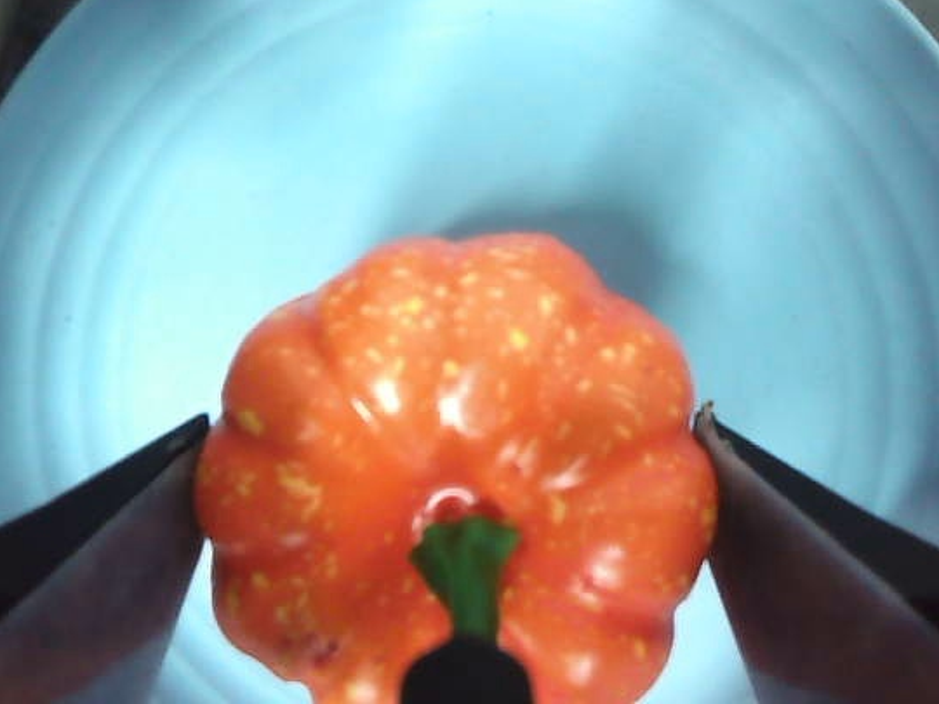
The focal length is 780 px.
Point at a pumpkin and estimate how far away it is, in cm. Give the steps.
Pixel: (458, 376)
Opposite edges: (199, 468), (710, 468)
Apparent span = 710 − 199 = 511 px
Actual span ≈ 7.2 cm
Depth = focal length × actual span / apparent span = 780 × 7.2 / 511 = 11.0 cm
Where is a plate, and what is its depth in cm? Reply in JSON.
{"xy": [458, 42], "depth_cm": 16.3}
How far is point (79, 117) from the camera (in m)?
0.153
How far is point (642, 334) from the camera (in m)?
0.115
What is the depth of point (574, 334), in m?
0.112
